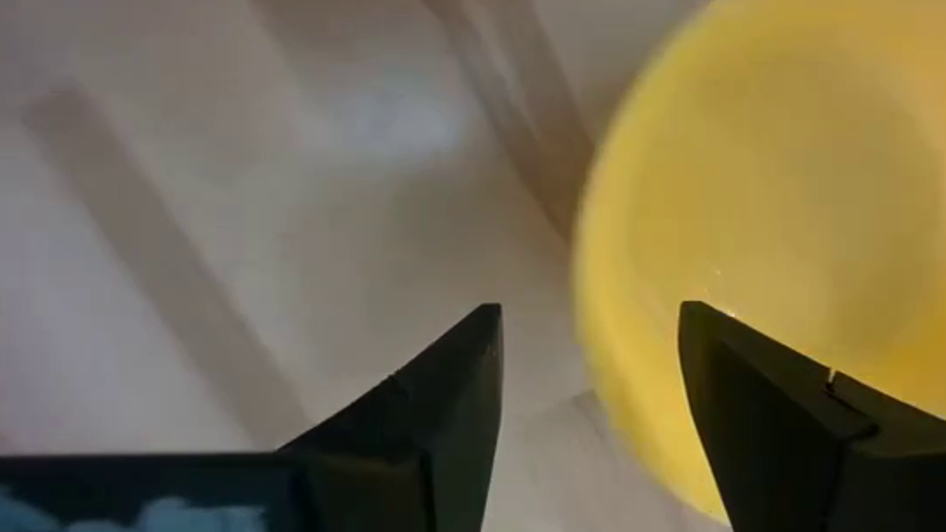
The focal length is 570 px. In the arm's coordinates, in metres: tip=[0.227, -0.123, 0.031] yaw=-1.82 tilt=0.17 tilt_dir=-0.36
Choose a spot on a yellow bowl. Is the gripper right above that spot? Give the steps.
Yellow bowl: pixel (815, 203)
Going straight down, the gripper lands at: (587, 282)
Error right in the picture ≈ 0.058 m
Error up in the picture ≈ 0.021 m
Picture right, in the arm's axes = (cos(yaw), sin(yaw)) = (cos(-1.82), sin(-1.82)) = (-0.247, -0.969)
Picture up, in the arm's axes = (-sin(yaw), cos(yaw)) = (0.969, -0.247)
Move = error right · picture right + error up · picture up = 0.058 · (-0.247, -0.969) + 0.021 · (0.969, -0.247) = (0.006, -0.061) m
Goal = tip + move = (0.227, -0.123) + (0.006, -0.061) = (0.233, -0.184) m
Length of the move = √(0.006² + (-0.061)²) = 0.061 m
Lined up (within 0.02 m)? 0.061 ≥ 0.02, so no
